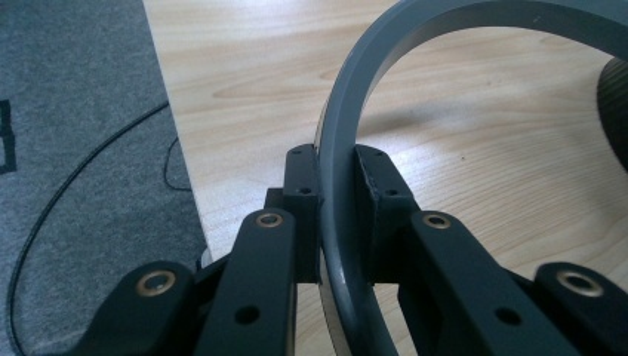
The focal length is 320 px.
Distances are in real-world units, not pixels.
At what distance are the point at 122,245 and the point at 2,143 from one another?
388 mm

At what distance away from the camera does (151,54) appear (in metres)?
0.921

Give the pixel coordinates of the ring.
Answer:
[351, 126]

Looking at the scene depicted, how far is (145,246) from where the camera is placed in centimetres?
74.4

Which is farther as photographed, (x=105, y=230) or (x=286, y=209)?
(x=105, y=230)

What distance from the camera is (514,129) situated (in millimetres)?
250

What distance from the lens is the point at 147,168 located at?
0.806m

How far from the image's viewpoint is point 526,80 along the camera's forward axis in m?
0.272

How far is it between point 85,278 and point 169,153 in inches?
13.28

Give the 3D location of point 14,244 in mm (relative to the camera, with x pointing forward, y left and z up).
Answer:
(700, 657, -144)

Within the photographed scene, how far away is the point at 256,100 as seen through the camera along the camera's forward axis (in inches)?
8.51

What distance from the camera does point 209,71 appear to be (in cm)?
21.7

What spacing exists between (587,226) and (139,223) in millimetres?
811

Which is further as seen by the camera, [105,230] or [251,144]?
[105,230]

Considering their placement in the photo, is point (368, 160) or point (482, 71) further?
point (482, 71)

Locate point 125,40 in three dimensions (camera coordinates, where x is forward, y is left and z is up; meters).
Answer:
(0.920, 0.545, 0.396)

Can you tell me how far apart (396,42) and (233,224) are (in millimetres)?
127

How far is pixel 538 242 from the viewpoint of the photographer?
0.715 ft
